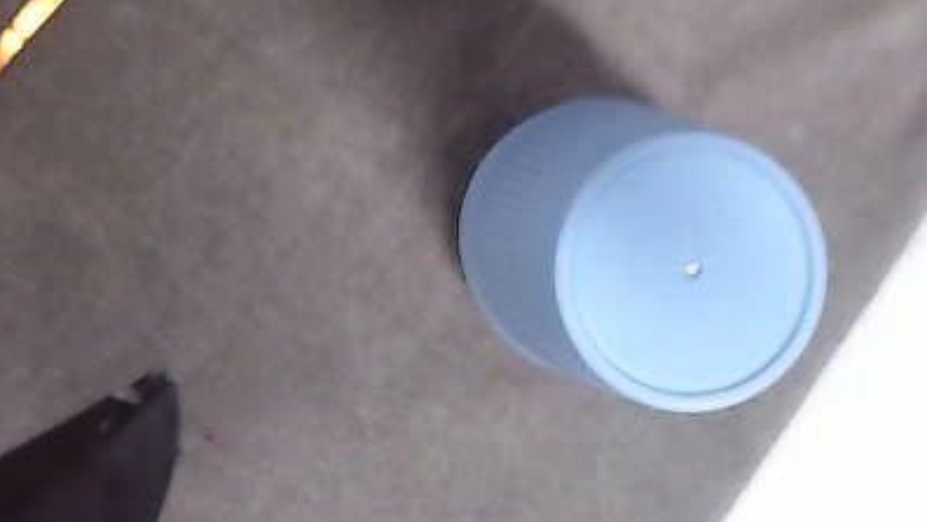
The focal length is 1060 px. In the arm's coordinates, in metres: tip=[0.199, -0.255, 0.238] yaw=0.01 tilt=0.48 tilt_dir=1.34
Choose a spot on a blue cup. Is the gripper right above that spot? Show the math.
Blue cup: pixel (644, 258)
Where the gripper would land: (497, 314)
Gap right in the picture ≈ 0.023 m
Gap up in the picture ≈ 0.017 m
Picture right, in the arm's axes = (cos(yaw), sin(yaw)) = (cos(0.01), sin(0.01)) = (1.000, 0.010)
Picture up, in the arm's axes = (-sin(yaw), cos(yaw)) = (-0.010, 1.000)
Move = gap right · picture right + gap up · picture up = 0.023 · (1.000, 0.010) + 0.017 · (-0.010, 1.000) = (0.023, 0.017) m
Goal = tip + move = (0.199, -0.255) + (0.023, 0.017) = (0.222, -0.238) m
Distance to move = √(0.023² + 0.017²) = 0.029 m
Lined up (within 0.02 m)? 0.029 ≥ 0.02, so no
